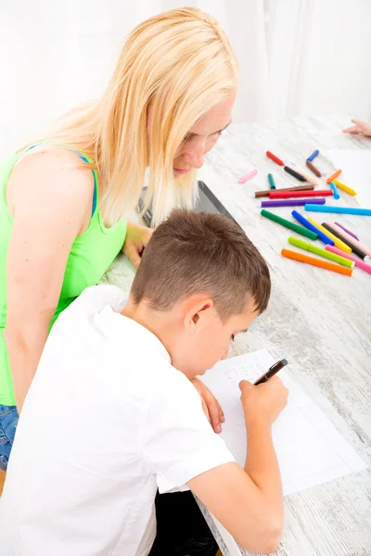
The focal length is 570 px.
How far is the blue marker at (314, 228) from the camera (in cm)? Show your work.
Edges: (291, 211), (332, 245)
Real size parallel to the image plane ≈ 11.5 cm
Apparent size = √((332 − 291)² + (245 − 211)²) = 53 px
Distance from the camera = focal length × real size ÷ apparent size = 570 × 11.5 ÷ 53 = 123.7 cm
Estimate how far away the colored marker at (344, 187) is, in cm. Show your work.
Edges: (333, 181), (355, 195)
Real size parallel to the image plane ≈ 6.5 cm
Apparent size = √((355 − 333)² + (195 − 181)²) = 26 px
Distance from the camera = focal length × real size ÷ apparent size = 570 × 6.5 ÷ 26 = 142.5 cm
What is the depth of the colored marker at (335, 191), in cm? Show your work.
Edges: (331, 181), (338, 199)
Real size parallel to the image plane ≈ 4.6 cm
Apparent size = √((338 − 331)² + (199 − 181)²) = 19 px
Distance from the camera = focal length × real size ÷ apparent size = 570 × 4.6 ÷ 19 = 138.0 cm
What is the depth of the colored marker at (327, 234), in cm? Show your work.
Edges: (307, 219), (350, 253)
Real size parallel to the image plane ≈ 11.9 cm
Apparent size = √((350 − 307)² + (253 − 219)²) = 55 px
Distance from the camera = focal length × real size ÷ apparent size = 570 × 11.9 ÷ 55 = 123.3 cm
